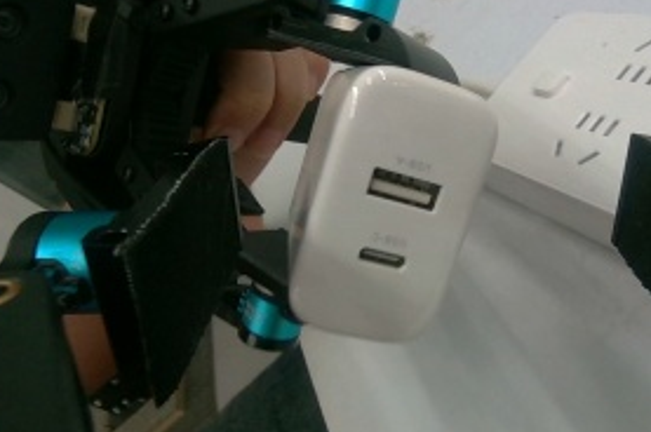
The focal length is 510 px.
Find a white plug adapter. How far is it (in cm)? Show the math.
Location: (407, 130)
Edge pixels: (339, 331), (424, 75)
Size in pixels = √((424 - 339)² + (331 - 75)²) = 270 px
Physical size ≈ 5.9 cm
Distance = focal length · physical size / size in pixels = 510 · 5.9 / 270 = 11.1 cm
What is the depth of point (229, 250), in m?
0.104
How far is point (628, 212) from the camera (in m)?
0.109
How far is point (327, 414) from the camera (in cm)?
21.9
